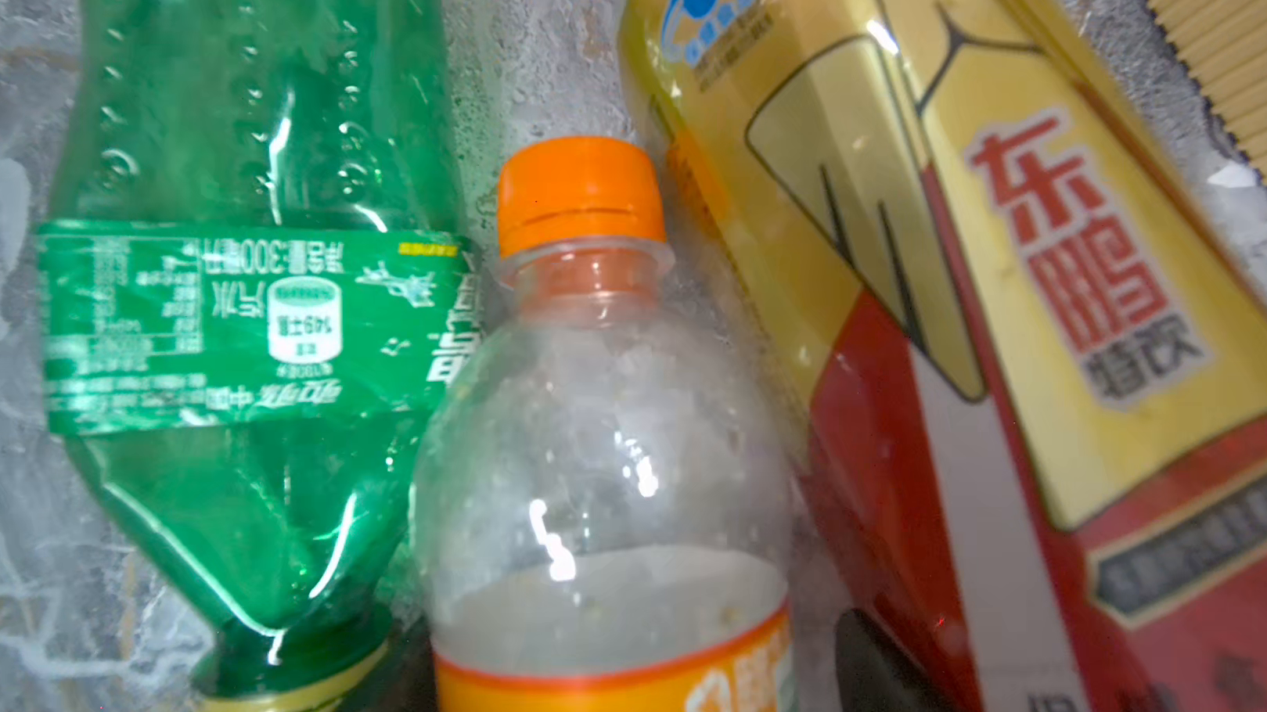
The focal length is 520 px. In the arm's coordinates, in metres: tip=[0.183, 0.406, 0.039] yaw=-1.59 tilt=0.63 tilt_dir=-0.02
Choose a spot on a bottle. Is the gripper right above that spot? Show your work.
Bottle: pixel (256, 280)
Going straight down, the gripper lands at: (633, 640)
Offset right in the picture ~ -0.063 m
Offset up in the picture ~ 0.059 m
Picture right, in the arm's axes = (cos(yaw), sin(yaw)) = (cos(-1.59), sin(-1.59)) = (-0.019, -1.000)
Picture up, in the arm's axes = (-sin(yaw), cos(yaw)) = (1.000, -0.019)
Move = offset right * picture right + offset up * picture up = -0.063 * (-0.019, -1.000) + 0.059 * (1.000, -0.019) = (0.060, 0.062) m
Goal = tip + move = (0.183, 0.406) + (0.060, 0.062) = (0.243, 0.468) m
Length of the move = sqrt(0.060**2 + 0.062**2) = 0.086 m
Lined up (within 0.02 m)? 0.086 >= 0.02, so no
